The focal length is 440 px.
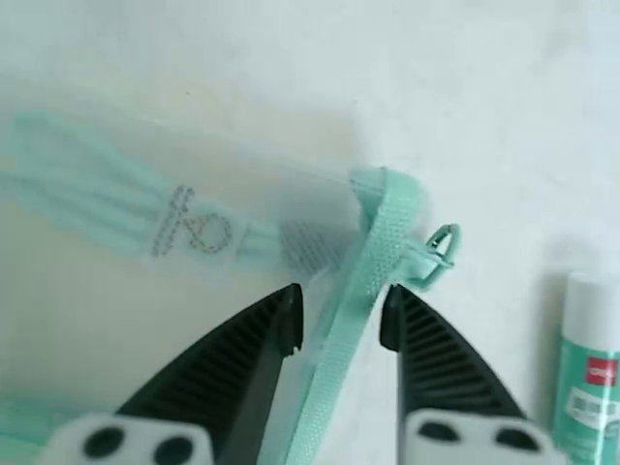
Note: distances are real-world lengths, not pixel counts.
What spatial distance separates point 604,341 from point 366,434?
0.091 m

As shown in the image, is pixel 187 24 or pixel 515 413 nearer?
pixel 515 413

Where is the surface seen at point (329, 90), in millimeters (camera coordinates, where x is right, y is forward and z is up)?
(3, 143, 46)

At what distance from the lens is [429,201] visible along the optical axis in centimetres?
15.3

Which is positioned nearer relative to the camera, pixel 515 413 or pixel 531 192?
pixel 515 413

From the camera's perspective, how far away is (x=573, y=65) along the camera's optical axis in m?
0.145

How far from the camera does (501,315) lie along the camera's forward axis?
163 millimetres

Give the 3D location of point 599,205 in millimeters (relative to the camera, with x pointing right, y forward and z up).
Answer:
(100, 157, 10)

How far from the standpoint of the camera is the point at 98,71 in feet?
0.470

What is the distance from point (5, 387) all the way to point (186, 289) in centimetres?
7.8

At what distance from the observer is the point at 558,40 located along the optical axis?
14.4 centimetres

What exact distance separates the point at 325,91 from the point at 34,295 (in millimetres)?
125

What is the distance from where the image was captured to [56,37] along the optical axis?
14.1 cm

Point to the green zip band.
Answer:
[373, 257]

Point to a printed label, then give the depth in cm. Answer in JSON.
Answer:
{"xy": [199, 232], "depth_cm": 15.5}

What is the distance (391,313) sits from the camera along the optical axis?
0.395ft

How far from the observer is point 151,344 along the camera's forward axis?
161mm

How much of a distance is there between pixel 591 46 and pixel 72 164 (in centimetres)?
17.9
